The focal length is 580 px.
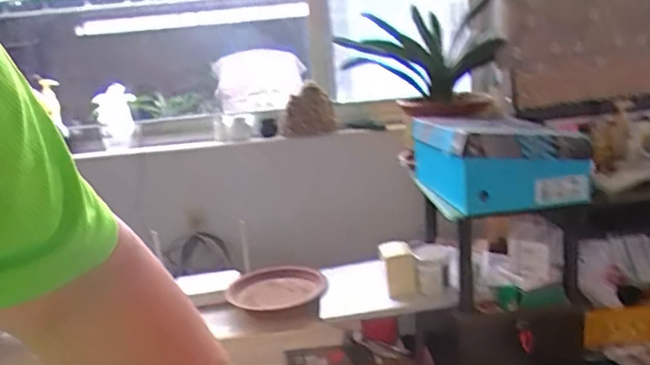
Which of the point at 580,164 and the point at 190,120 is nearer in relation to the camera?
the point at 580,164

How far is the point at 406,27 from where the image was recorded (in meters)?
1.334

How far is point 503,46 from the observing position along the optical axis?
136.6cm

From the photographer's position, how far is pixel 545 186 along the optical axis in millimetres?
1039

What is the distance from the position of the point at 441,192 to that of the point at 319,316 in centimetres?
38.7

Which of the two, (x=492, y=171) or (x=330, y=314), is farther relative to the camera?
(x=330, y=314)

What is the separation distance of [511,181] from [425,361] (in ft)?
2.063

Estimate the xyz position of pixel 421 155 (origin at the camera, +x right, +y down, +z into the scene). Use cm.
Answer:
(21.6, -6.1, 129.2)

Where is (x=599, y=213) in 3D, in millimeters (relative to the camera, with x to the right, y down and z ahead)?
(529, 61, 1116)

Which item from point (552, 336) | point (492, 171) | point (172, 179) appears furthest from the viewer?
point (172, 179)

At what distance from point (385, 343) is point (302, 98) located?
2.408 ft

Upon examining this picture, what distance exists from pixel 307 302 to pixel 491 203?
51.9 centimetres

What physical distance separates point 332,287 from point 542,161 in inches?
22.12

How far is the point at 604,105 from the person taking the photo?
4.537 ft

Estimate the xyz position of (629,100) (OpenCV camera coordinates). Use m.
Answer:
(0.728, -0.195, 1.383)

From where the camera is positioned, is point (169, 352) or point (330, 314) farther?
point (330, 314)

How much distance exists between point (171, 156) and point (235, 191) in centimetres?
22.8

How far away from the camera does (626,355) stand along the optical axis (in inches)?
54.20

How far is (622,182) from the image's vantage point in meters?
1.235

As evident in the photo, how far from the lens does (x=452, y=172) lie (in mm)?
1083

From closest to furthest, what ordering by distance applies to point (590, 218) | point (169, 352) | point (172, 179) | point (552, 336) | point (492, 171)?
point (169, 352), point (492, 171), point (590, 218), point (552, 336), point (172, 179)

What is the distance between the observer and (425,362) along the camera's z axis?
4.797ft

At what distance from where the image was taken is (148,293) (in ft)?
1.283
